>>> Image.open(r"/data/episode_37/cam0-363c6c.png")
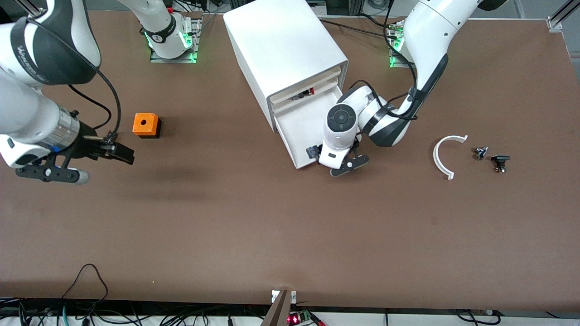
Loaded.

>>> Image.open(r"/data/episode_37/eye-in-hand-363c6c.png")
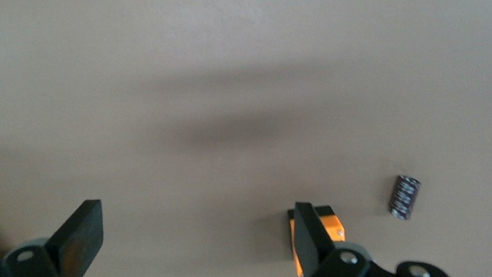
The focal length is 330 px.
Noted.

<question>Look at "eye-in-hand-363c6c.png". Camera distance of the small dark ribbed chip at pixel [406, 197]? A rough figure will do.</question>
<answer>49 cm</answer>
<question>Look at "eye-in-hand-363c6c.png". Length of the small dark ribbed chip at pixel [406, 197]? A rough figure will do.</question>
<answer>7 cm</answer>
